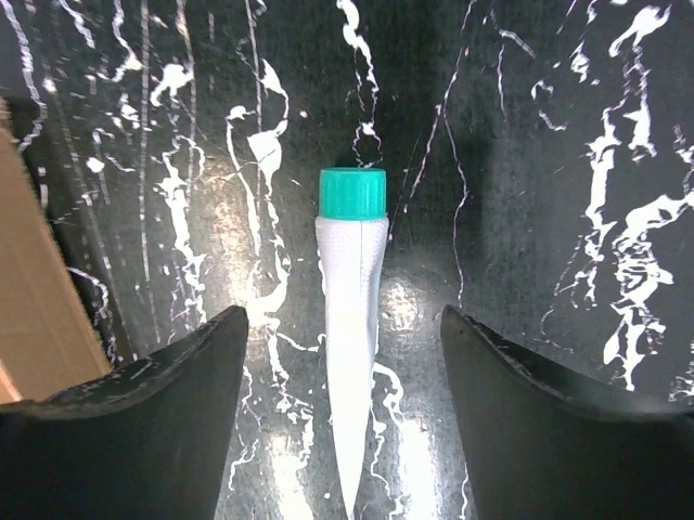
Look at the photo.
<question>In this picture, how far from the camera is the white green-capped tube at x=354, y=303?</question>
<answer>The depth is 18.0 cm.</answer>
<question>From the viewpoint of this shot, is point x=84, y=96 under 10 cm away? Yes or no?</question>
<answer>no</answer>
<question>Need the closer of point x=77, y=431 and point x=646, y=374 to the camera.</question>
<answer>It's point x=77, y=431.</answer>
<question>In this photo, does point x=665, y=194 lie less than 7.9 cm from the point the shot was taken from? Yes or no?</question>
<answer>no</answer>
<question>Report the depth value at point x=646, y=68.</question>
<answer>About 16.9 cm from the camera.</answer>
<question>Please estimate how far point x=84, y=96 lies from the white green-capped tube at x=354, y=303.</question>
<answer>The distance is about 14.8 cm.</answer>
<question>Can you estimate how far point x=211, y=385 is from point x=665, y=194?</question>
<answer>About 19.9 cm apart.</answer>
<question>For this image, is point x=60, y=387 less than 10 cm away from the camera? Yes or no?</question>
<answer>no</answer>
